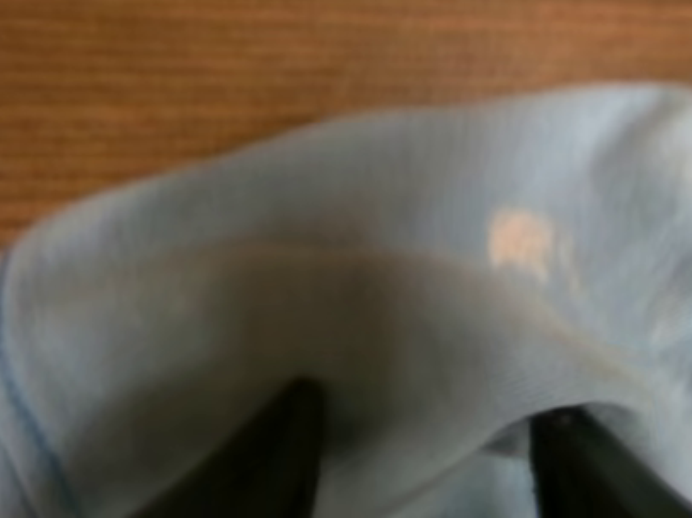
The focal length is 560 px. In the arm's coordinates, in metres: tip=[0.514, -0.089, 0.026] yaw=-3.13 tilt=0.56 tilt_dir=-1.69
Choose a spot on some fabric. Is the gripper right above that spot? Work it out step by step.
Fabric: at (665, 254)
Going straight down, the gripper lands at: (420, 391)
Offset right in the image: about 0.052 m
Offset up in the image: about 0.027 m
Image right, in the arm's axes = (cos(yaw), sin(yaw)) = (cos(-3.13), sin(-3.13)) = (-1.000, -0.012)
Image up, in the arm's axes = (-sin(yaw), cos(yaw)) = (0.012, -1.000)
Move = offset right * image right + offset up * image up = 0.052 * (-1.000, -0.012) + 0.027 * (0.012, -1.000) = (-0.052, -0.028) m
New position = tip + move = (0.514, -0.089) + (-0.052, -0.028) = (0.462, -0.117) m
Distance to move = sqrt((-0.052)^2 + (-0.028)^2) = 0.059 m
Lined up (within 0.02 m)? 0.059 >= 0.02, so no
